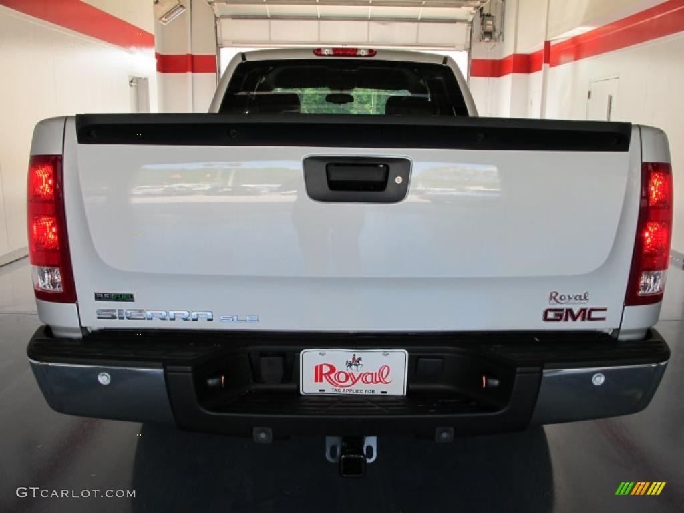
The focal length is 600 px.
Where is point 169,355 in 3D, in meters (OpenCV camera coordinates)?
(-0.48, 0.27, 1.67)

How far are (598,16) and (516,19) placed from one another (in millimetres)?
5493

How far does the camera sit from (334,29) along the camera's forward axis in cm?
1484

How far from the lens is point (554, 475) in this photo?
2408mm

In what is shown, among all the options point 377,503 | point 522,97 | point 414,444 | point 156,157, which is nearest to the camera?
point 156,157

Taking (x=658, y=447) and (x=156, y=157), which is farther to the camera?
(x=658, y=447)

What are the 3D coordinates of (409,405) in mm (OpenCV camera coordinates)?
(196, 431, 1736)

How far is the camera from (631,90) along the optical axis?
27.0 feet

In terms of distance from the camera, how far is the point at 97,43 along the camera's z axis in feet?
28.2

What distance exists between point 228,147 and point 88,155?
0.38 meters

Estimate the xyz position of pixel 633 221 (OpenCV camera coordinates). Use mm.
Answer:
(828, -100, 1708)

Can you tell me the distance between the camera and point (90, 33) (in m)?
8.29

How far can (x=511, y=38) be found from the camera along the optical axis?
1453cm

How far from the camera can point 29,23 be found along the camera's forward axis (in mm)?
6516

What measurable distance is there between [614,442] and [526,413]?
1.29m

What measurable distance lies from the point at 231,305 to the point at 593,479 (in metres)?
1.65

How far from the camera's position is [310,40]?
14883mm

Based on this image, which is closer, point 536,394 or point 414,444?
point 536,394

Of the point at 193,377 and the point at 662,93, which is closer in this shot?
the point at 193,377

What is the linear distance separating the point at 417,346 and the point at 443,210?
40 centimetres

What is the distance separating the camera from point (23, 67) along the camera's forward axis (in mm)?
6438

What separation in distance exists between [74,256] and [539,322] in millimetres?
1349

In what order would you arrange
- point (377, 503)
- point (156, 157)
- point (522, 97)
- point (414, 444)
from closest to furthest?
1. point (156, 157)
2. point (377, 503)
3. point (414, 444)
4. point (522, 97)
